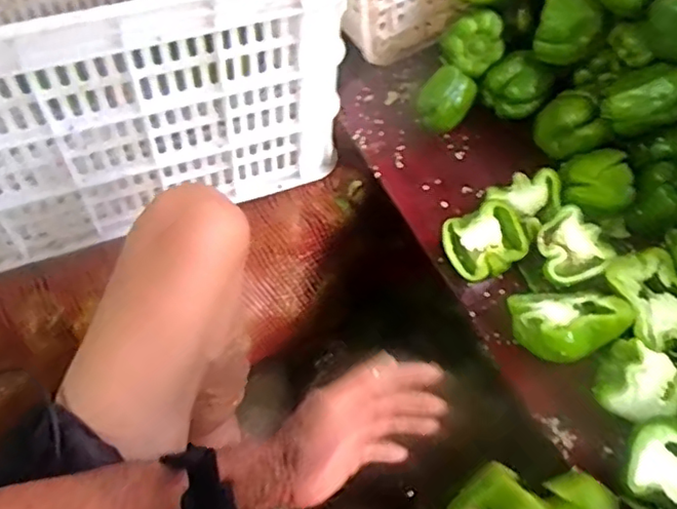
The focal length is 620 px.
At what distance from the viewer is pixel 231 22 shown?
20.70 inches

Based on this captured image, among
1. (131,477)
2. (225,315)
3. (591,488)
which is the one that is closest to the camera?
(591,488)

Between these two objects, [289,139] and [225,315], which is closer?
[225,315]

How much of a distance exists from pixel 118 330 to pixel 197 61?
25.4cm

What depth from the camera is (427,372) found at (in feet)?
1.705

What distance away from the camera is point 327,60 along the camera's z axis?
2.017 ft

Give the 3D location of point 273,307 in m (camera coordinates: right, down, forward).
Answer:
(-0.081, 0.065, 0.764)

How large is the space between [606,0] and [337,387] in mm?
464

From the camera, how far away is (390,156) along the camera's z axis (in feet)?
2.341

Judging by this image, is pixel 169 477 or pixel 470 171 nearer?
pixel 169 477

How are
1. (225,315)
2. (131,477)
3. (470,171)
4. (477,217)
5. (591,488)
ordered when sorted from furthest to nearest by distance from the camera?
1. (470,171)
2. (477,217)
3. (225,315)
4. (131,477)
5. (591,488)

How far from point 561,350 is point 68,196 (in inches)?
20.57

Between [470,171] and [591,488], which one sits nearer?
[591,488]

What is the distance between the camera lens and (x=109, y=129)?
57.9 cm

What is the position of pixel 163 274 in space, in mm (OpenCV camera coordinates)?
(-129, 15, 457)

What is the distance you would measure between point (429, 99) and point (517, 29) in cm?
14.0

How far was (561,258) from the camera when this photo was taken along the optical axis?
615 mm

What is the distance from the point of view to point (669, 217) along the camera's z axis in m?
0.620

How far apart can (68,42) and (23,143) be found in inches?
4.87

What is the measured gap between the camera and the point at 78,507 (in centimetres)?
39.7

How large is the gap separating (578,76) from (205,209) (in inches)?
18.44

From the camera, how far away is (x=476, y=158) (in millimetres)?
711

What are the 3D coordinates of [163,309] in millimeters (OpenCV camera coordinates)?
(-131, 41, 462)
